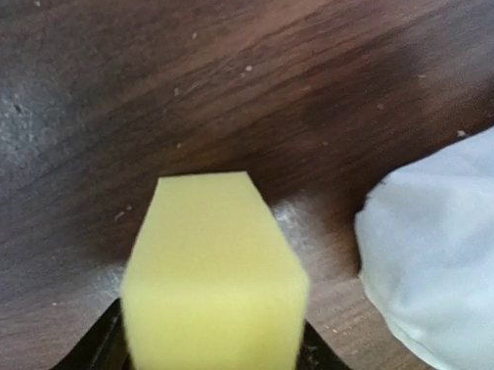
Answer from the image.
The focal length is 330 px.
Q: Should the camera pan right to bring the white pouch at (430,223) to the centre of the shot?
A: yes
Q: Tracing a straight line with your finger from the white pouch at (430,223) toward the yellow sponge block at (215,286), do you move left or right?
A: left
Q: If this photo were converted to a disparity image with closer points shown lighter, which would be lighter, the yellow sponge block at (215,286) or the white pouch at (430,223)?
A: the yellow sponge block
